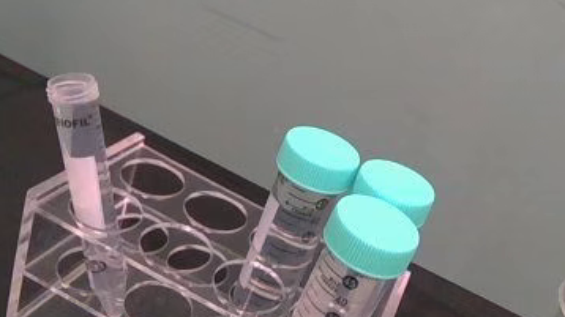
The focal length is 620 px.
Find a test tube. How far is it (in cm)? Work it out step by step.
Position in the image: (71, 92)
Opposite edges: (71, 199), (110, 192)
Size in the image = sqrt((110 - 71)^2 + (199 - 192)^2) = 40 px
Physical size: about 1.5 cm
Distance from the camera = focal length * physical size / size in the image = 620 * 1.5 / 40 = 23.2 cm
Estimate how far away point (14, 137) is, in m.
0.40
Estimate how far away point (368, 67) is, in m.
0.78
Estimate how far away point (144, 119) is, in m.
0.90
